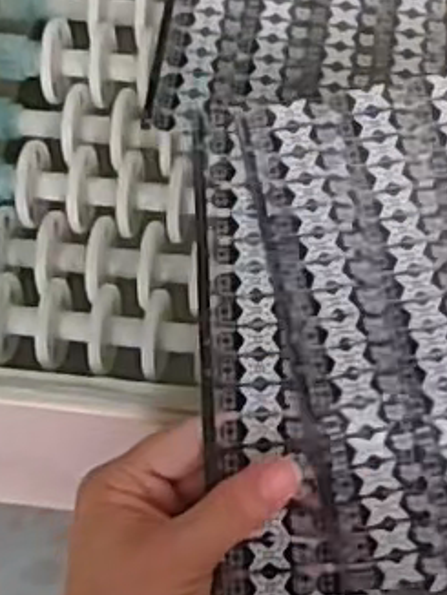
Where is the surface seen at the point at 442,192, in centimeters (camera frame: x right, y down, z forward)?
(8.8, -4.2, 41.2)

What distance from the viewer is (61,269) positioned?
1.649 feet

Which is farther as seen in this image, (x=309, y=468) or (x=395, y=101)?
(x=395, y=101)

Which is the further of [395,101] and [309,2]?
[309,2]

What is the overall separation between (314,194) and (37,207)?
16.4cm

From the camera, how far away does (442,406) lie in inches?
15.21

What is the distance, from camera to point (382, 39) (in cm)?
51.1

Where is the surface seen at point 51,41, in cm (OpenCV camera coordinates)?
(-8.4, -12.7, 53.2)

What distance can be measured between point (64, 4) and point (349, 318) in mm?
262

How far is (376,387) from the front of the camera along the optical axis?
390mm

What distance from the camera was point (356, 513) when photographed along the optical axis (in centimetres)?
37.9

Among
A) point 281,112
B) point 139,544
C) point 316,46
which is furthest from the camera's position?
point 316,46

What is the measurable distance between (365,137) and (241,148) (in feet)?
0.165

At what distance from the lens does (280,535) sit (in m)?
0.381

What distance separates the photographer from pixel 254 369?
0.395 metres

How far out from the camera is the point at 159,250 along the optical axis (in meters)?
0.497

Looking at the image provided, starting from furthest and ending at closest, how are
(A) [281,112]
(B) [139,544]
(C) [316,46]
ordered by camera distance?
(C) [316,46]
(A) [281,112]
(B) [139,544]

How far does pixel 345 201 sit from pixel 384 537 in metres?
0.133

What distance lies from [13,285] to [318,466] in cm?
19.4

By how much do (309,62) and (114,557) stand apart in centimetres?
25.9

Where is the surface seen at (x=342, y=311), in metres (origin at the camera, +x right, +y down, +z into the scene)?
(0.046, 0.005, 0.399)

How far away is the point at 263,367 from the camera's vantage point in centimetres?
39.5

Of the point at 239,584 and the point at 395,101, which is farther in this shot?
the point at 395,101
